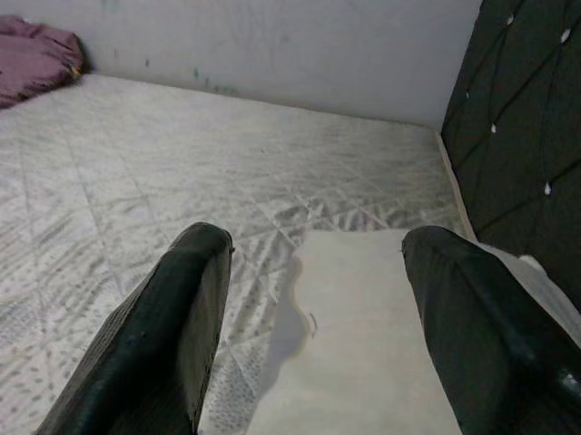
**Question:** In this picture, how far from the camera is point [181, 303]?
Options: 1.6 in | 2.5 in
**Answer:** 2.5 in

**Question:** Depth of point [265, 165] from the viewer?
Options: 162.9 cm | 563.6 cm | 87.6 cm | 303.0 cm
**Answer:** 87.6 cm

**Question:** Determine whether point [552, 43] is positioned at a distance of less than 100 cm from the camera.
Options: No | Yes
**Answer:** Yes

